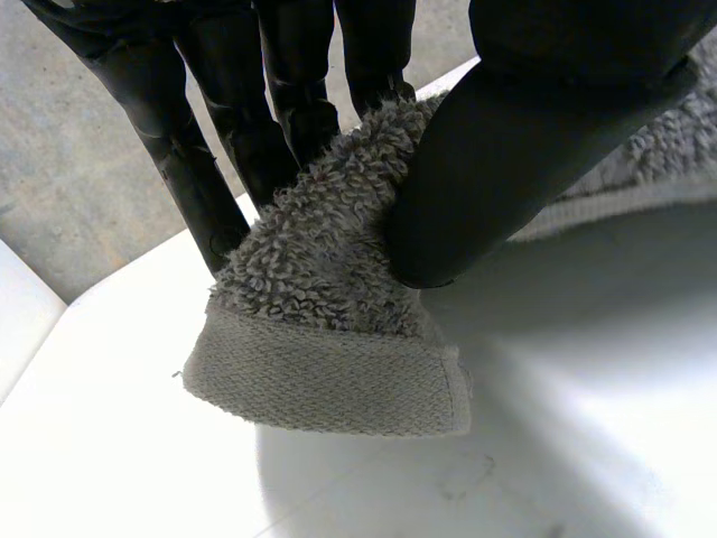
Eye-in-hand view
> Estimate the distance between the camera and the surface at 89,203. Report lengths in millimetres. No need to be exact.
Close to 572mm.
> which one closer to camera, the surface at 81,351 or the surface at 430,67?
Closer: the surface at 81,351
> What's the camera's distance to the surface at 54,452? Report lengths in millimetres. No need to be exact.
Approximately 273mm.
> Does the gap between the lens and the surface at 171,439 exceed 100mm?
Yes
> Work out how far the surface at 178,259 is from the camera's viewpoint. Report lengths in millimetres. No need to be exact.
It's about 508mm away.
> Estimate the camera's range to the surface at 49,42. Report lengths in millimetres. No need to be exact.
About 504mm.
